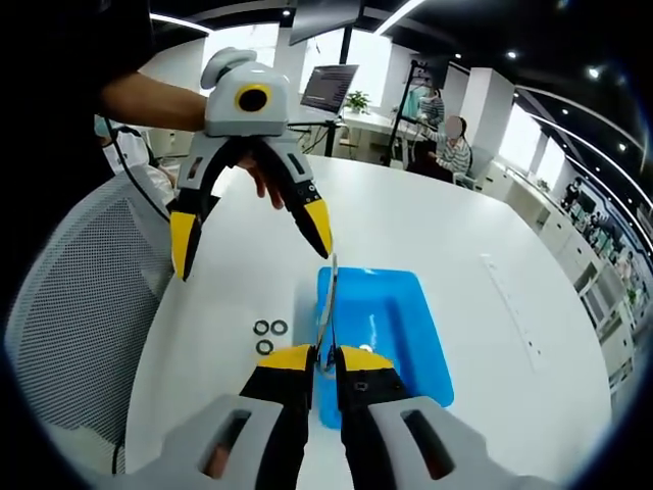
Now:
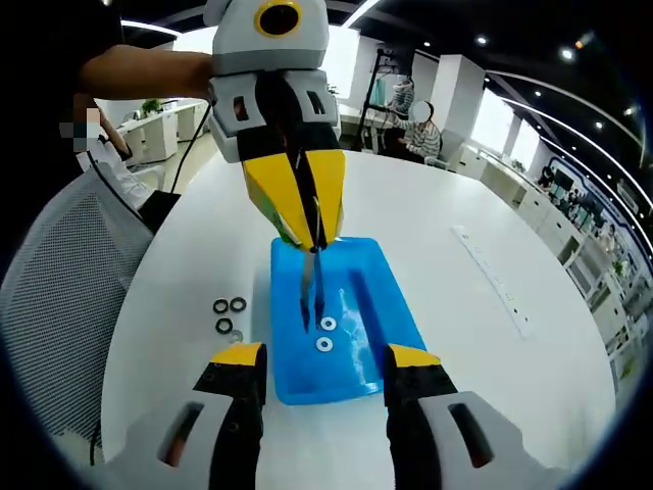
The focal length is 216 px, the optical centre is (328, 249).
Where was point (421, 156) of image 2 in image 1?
[450, 172]
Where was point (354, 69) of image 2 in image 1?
[386, 78]
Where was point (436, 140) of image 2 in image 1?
[466, 156]
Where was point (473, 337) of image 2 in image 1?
[490, 368]
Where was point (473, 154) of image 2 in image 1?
[501, 172]
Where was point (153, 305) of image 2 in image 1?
[189, 319]
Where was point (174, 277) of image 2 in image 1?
[212, 292]
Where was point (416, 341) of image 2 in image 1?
[443, 374]
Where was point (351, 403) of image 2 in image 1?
hidden
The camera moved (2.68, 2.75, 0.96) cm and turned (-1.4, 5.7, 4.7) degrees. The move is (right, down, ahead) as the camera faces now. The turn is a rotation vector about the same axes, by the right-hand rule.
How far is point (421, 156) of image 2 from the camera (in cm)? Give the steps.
In image 1: (450, 172)
Lens distortion: too large to triangulate
Estimated depth ~ 191.1 cm
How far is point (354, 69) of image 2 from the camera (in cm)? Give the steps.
In image 1: (386, 78)
Lens distortion: too large to triangulate
Estimated depth ~ 301.4 cm
